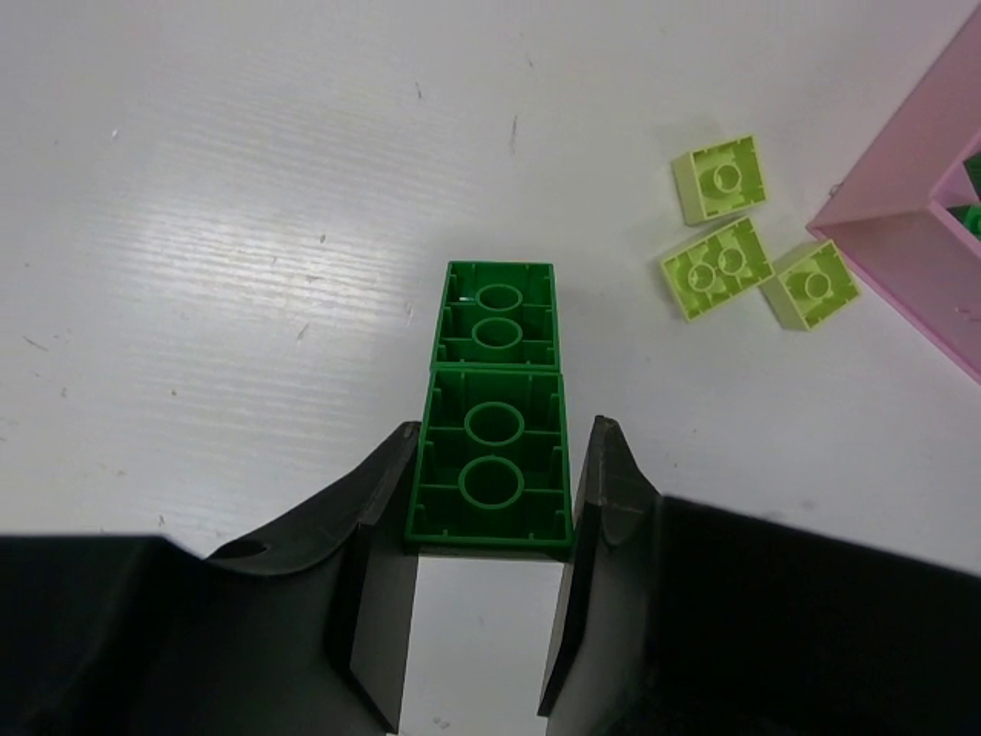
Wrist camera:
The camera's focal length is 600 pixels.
Centring the pink container near column 886, row 218 horizontally in the photo means moving it to the left.
Horizontal move in the image needed to bring the pink container near column 886, row 218 to the green lego near column 721, row 177: left.
